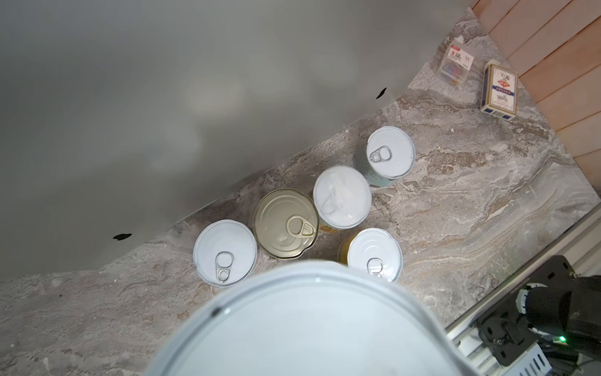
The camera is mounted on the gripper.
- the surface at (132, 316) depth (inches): 13.5
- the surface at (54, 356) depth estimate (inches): 13.0
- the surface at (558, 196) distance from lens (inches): 17.0
